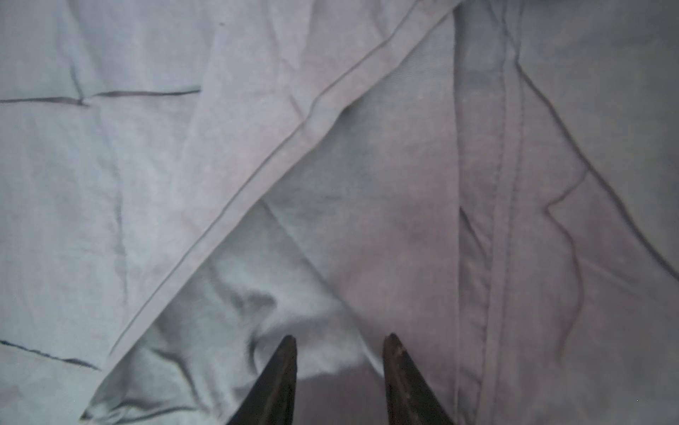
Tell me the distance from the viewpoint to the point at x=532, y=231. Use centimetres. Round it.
10 centimetres
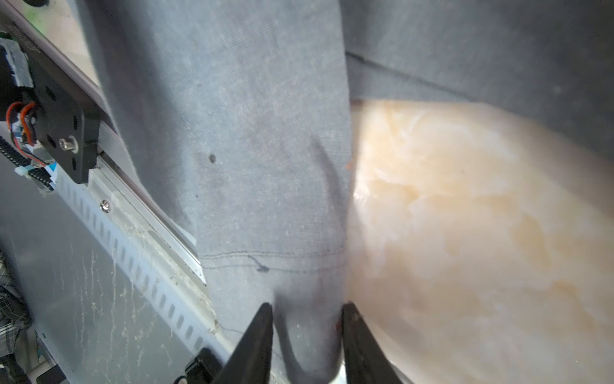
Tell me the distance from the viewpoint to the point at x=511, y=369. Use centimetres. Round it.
8 centimetres
